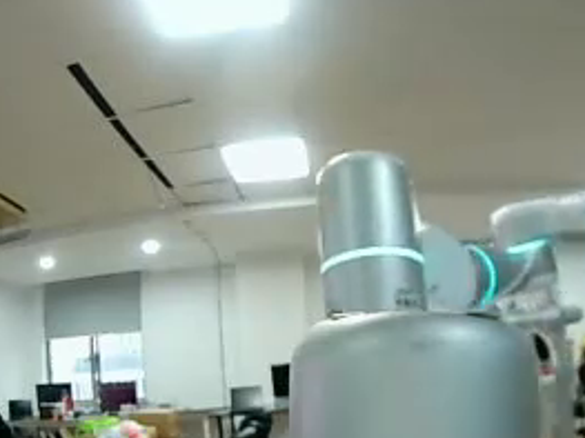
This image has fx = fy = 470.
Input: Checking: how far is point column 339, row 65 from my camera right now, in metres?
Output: Roughly 2.567 metres from the viewpoint.
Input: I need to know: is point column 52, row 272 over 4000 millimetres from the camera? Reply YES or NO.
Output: YES
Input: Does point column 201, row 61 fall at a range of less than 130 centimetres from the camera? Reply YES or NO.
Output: NO
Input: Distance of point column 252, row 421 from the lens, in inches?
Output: About 172.5 inches from the camera.
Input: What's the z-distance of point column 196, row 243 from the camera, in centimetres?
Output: Point column 196, row 243 sits about 507.1 centimetres away.
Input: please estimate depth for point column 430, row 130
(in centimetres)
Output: About 325.1 centimetres.
